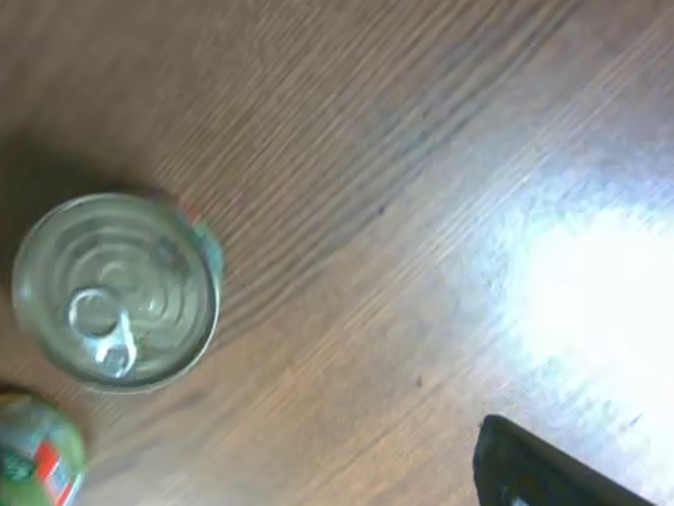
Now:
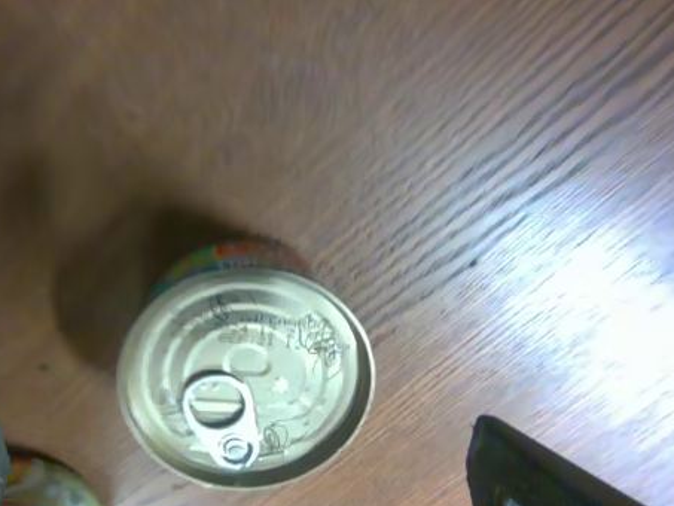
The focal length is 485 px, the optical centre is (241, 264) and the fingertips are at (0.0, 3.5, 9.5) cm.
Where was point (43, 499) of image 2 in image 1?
[26, 420]
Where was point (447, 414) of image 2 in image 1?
[376, 354]
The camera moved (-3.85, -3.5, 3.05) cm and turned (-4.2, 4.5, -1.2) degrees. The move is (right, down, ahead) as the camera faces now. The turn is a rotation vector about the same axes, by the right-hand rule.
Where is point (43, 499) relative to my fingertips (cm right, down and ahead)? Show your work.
In image 1: (26, 420)
Lens distortion: small
Corrected for the turn = (26, 420) rotated by (4.2, -4.5, 1.2) degrees = (-19, 382)
Disparity in y = 382 - 499 = -117 px
Pixels from centre = 382 - 264 = 118 px
Depth = (focal length · move down - pixels from centre · move ahead) / disparity = (485 · (-3.5) - 118 · 3.05) / (-117) = (-1697.5 - 359.9) / (-117) = -2057.4 / (-117) = 17.6 cm
Right of the camera = (x - centre x) · depth / focal length = (43 - 241) · 17.6 / 485 = -7.2 cm
Down from the camera = (y - centre y) · depth / focal length = (499 - 264) · 17.6 / 485 = 8.5 cm
From the fingertips = (right, down, depth) - fingertips = (-7.2, 8.5, 17.6) - (0.0, 3.5, 9.5) = (-7.2, 5.0, 8.1) cm
Would closing now pinch that exact spot? no
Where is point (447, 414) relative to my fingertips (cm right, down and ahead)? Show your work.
In image 1: (376, 354)
Lens distortion: small
Corrected for the turn = (376, 354) rotated by (4.2, -4.5, 1.2) degrees = (333, 319)
Disparity in x = 333 - 447 = -114 px
Pixels from centre = 333 - 241 = 92 px
Depth = (focal length · move right - pixels from centre · move ahead) / disparity = (485 · (-3.85) - 92 · 3.05) / (-114) = (-1867.25 - 280.6) / (-114) = -2147.85 / (-114) = 18.8 cm
Right of the camera = (x - centre x) · depth / focal length = (447 - 241) · 18.8 / 485 = 8.0 cm
Down from the camera = (y - centre y) · depth / focal length = (414 - 264) · 18.8 / 485 = 5.8 cm
From the fingertips = (right, down, depth) - fingertips = (8.0, 5.8, 18.8) - (0.0, 3.5, 9.5) = (8.0, 2.3, 9.3) cm
Would closing now pinch that exact spot? no
